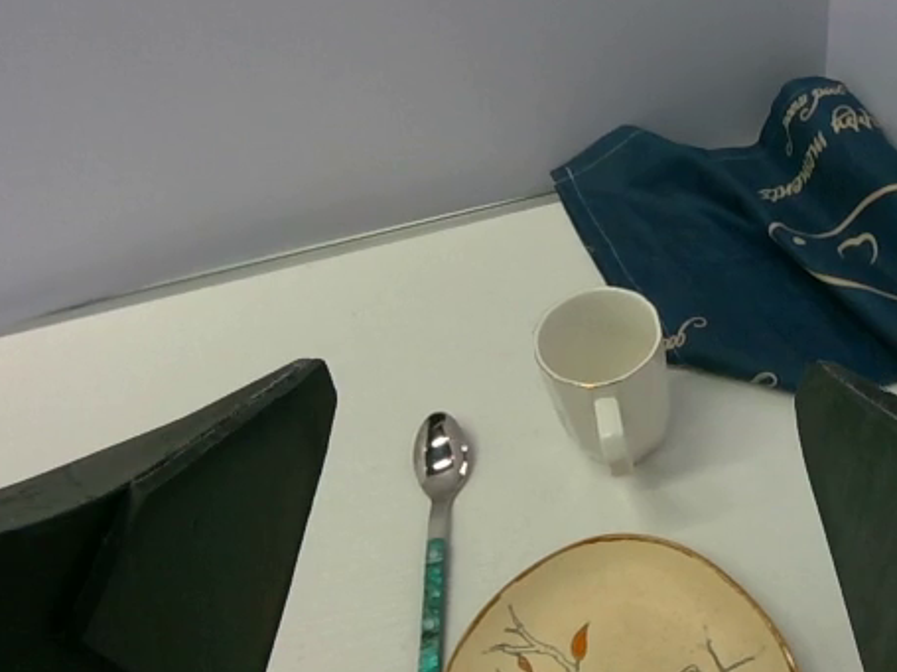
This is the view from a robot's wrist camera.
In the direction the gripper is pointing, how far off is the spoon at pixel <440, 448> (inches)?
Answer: Roughly 7.4 inches.
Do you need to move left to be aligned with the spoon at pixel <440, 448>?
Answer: Yep.
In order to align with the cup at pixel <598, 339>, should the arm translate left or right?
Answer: Right.
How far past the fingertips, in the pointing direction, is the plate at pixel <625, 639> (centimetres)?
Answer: Roughly 5.3 centimetres.
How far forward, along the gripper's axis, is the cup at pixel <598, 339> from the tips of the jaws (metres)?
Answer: Roughly 0.231 metres.
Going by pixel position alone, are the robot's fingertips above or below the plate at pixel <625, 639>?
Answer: Above.
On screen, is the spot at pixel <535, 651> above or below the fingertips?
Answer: Below.
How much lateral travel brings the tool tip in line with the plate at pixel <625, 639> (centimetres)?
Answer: Right: 3.9 centimetres.
